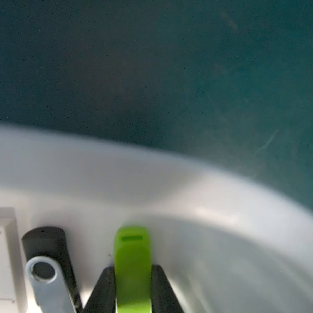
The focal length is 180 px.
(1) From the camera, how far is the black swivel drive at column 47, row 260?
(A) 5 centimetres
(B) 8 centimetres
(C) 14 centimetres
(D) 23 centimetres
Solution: (B)
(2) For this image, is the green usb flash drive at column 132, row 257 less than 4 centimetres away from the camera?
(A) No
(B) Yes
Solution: (A)
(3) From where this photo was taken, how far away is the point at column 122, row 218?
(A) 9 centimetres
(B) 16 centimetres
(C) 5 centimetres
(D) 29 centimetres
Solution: (A)
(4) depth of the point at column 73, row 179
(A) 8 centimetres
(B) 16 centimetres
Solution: (A)
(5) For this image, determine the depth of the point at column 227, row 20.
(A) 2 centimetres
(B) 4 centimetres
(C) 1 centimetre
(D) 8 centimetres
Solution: (D)
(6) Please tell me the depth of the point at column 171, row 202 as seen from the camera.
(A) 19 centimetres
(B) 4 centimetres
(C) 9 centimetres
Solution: (C)
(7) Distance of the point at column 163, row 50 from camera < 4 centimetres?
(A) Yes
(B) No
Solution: (B)
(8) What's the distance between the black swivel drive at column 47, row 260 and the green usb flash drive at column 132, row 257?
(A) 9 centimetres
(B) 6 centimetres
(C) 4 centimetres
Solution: (C)
